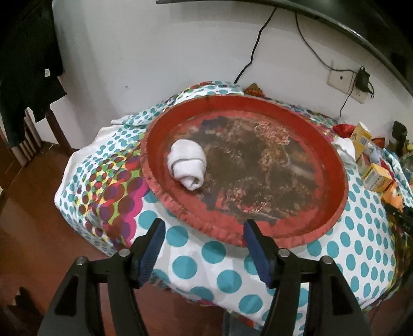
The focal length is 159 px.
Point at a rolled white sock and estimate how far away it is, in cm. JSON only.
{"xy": [187, 163], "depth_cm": 18.5}
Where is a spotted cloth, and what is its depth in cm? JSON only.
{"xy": [214, 261], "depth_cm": 14.2}
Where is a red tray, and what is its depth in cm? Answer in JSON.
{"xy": [333, 165], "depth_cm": 20.4}
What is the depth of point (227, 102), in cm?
32.4
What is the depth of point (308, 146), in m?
0.270
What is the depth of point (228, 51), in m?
0.359
